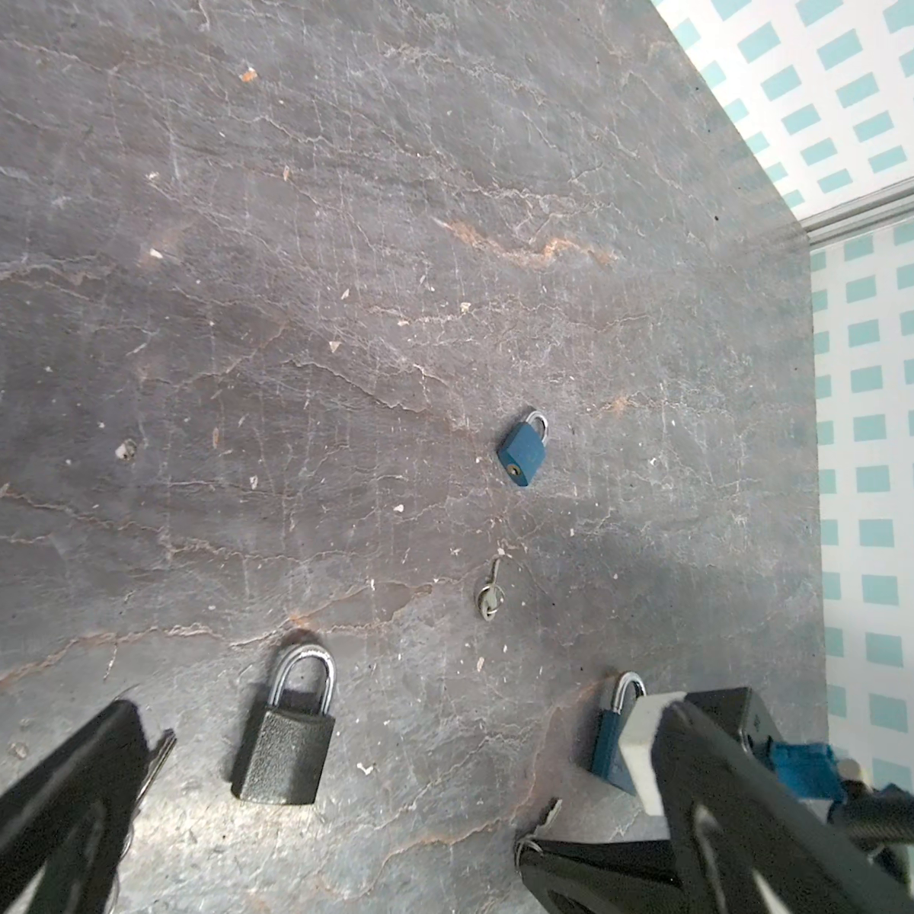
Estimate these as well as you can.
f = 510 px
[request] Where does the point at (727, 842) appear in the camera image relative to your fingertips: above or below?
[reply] The point at (727, 842) appears below the fingertips in the camera image.
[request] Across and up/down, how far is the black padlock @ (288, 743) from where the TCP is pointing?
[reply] Depth aside, aligning with the black padlock @ (288, 743) needs a move of 3.7 centimetres to the left and 8.7 centimetres down.
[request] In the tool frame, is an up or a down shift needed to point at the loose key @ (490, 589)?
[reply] For pointing at the loose key @ (490, 589), the required vertical shift in the end effector's frame is down.
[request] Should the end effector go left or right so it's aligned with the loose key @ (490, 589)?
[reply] To bring the tool in line with the loose key @ (490, 589), nudge it right.
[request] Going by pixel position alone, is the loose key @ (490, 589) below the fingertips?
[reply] No.
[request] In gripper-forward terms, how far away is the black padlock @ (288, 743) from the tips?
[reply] Along the tool axis, the black padlock @ (288, 743) sits beyond the tool tip by 5.9 centimetres.
